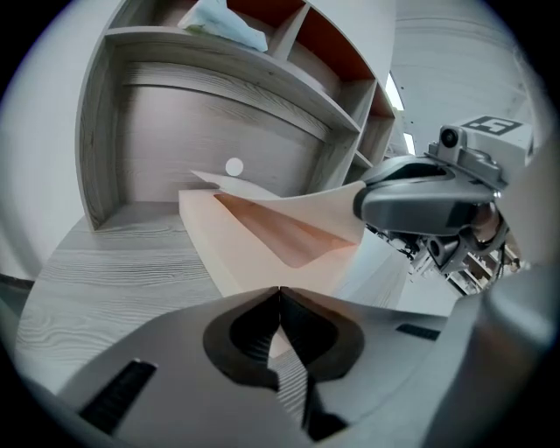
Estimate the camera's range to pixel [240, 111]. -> 0.262 metres
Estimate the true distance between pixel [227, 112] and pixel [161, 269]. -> 0.350 metres
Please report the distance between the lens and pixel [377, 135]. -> 0.464 metres
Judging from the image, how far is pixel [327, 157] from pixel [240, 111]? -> 0.322 metres
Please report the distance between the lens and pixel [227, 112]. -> 0.251 metres
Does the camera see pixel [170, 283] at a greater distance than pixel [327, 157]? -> no
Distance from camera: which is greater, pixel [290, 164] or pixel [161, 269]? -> pixel [290, 164]
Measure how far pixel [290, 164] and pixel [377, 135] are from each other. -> 0.471 metres
